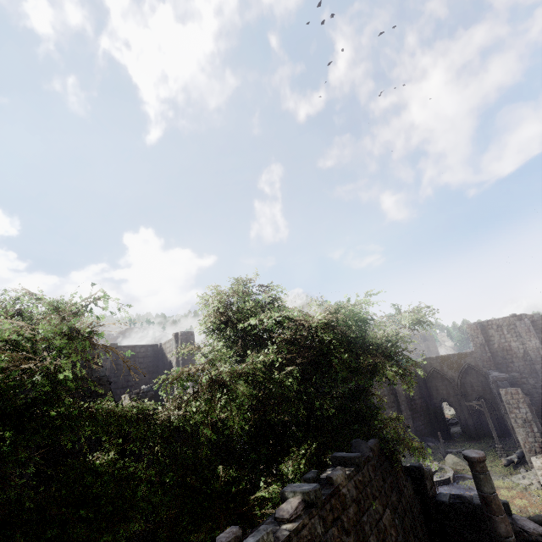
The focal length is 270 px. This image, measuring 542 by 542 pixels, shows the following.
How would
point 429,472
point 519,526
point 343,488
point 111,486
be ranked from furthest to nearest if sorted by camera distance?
point 429,472 > point 519,526 > point 111,486 > point 343,488

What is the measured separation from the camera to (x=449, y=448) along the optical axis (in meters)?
29.9

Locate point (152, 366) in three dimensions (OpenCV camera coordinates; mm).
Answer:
(-10932, 8817, 25078)

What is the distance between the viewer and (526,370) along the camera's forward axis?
3247cm

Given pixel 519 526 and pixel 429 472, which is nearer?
pixel 519 526

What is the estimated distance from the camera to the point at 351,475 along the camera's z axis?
7000mm

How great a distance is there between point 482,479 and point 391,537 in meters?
3.25

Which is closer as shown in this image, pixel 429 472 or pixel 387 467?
pixel 387 467

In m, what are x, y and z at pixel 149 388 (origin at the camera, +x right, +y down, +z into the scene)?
(-6.96, 6.72, 15.53)

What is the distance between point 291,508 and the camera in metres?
5.19

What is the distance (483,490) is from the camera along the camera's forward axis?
8.02 meters

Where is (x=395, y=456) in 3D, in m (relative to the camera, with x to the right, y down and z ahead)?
(4.05, 6.04, 8.85)

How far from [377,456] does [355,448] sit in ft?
2.70

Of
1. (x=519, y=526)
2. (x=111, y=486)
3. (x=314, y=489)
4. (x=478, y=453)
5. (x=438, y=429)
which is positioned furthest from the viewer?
(x=438, y=429)

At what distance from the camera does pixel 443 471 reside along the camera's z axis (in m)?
21.7

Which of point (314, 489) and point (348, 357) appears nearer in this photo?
point (314, 489)

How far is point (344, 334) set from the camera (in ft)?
30.1

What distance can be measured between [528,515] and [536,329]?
2589 cm

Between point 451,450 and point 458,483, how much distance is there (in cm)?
971

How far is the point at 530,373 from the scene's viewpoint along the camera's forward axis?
3219cm

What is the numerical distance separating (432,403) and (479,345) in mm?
9844

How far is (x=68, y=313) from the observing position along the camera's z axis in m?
4.63

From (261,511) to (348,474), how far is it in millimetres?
2338
